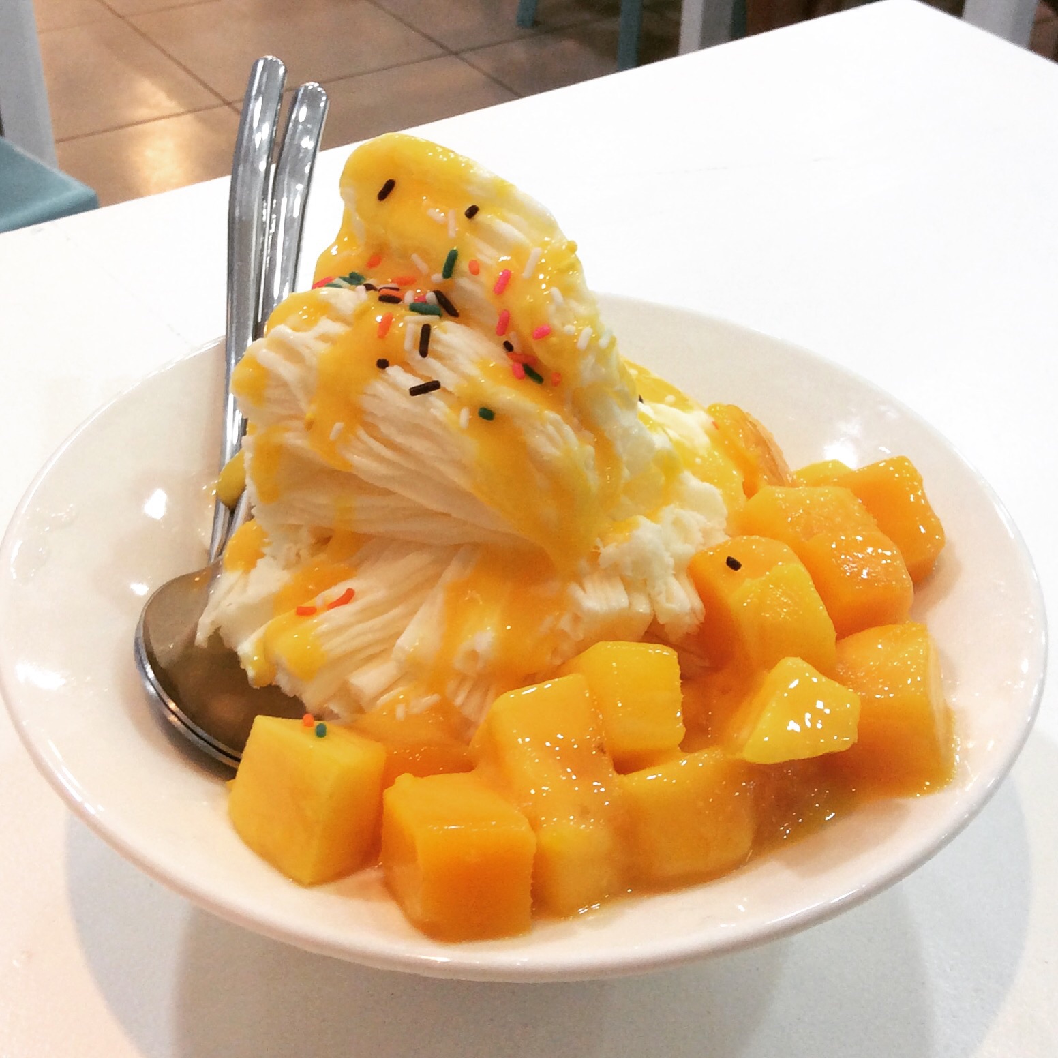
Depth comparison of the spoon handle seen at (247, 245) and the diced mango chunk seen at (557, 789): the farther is the spoon handle.
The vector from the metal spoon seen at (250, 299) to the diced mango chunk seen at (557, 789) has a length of 6 inches.
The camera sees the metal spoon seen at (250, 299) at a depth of 15 inches.
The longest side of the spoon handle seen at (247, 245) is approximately 5 inches.
